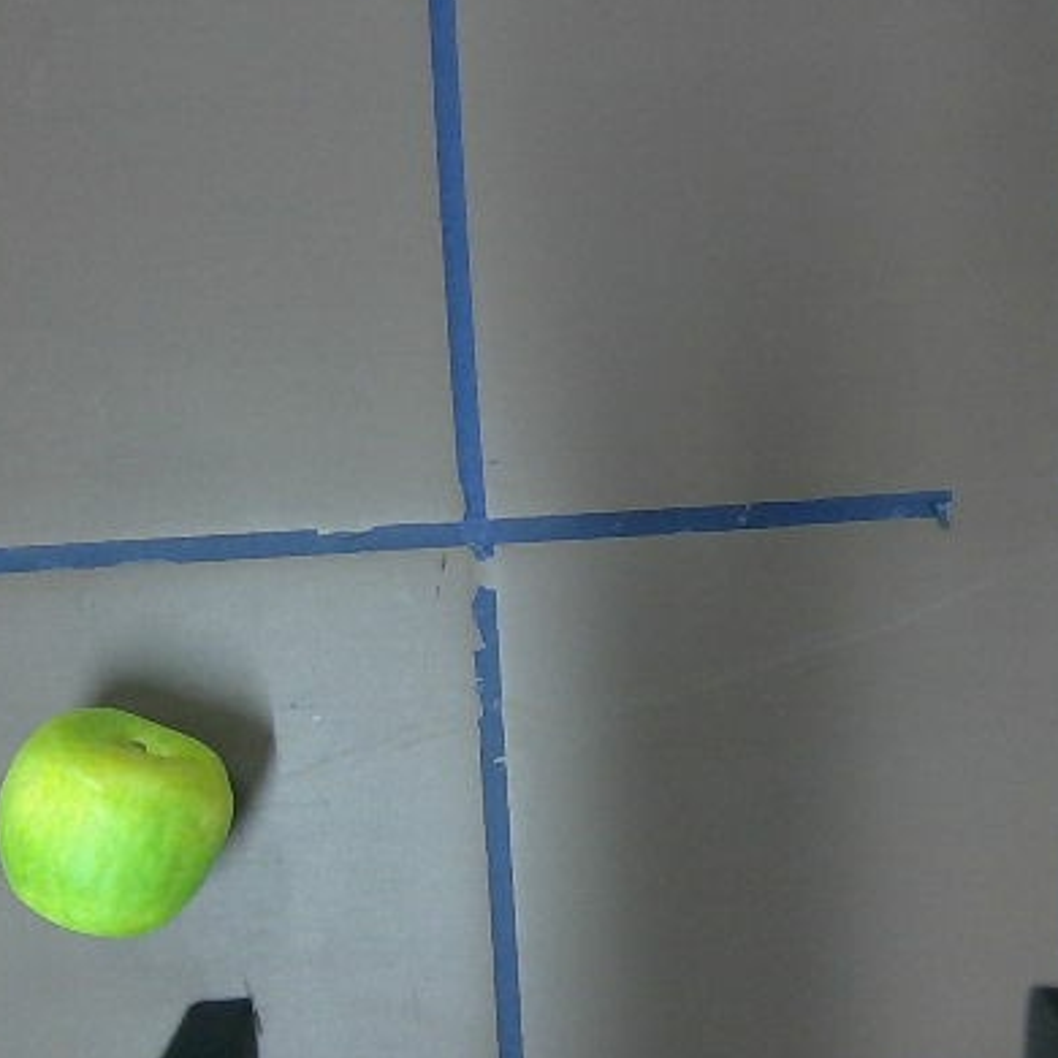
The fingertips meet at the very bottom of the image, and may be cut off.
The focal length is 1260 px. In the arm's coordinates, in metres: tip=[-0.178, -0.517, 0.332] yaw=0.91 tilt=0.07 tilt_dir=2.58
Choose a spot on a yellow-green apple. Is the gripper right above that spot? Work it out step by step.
Yellow-green apple: pixel (115, 820)
Going straight down, the gripper lands at: (581, 677)
Error right in the image ≈ -0.162 m
Error up in the image ≈ -0.037 m
Image right, in the arm's axes = (cos(yaw), sin(yaw)) = (cos(0.91), sin(0.91)) = (0.614, 0.790)
Image up, in the arm's axes = (-sin(yaw), cos(yaw)) = (-0.790, 0.614)
Move = error right * image right + error up * image up = -0.162 * (0.614, 0.790) + (-0.037) * (-0.790, 0.614) = (-0.070, -0.151) m
New position = tip + move = (-0.178, -0.517) + (-0.070, -0.151) = (-0.248, -0.668) m
Length of the move = sqrt((-0.070)^2 + (-0.151)^2) = 0.166 m
Lined up (within 0.02 m)? 0.166 >= 0.02, so no
